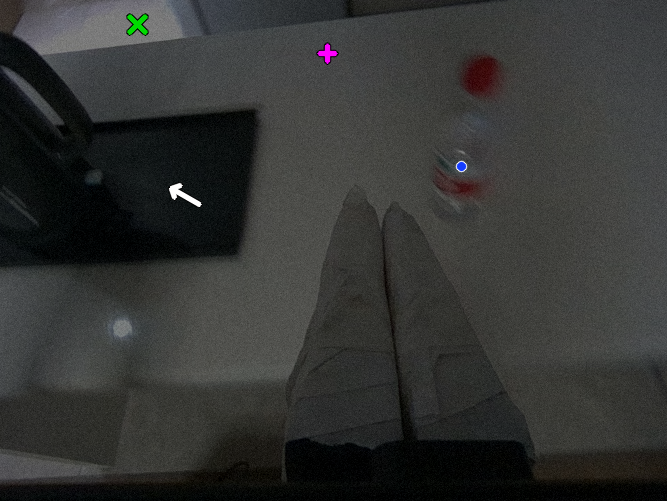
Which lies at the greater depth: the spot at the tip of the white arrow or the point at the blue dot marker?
The spot at the tip of the white arrow, I'd say.
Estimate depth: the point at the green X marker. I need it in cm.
Maybe 217.8 centimeters.
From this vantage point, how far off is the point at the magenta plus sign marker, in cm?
66.1 centimeters, roughly.
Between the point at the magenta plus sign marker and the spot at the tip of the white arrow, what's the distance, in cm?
About 30.2 centimeters, straight-line.
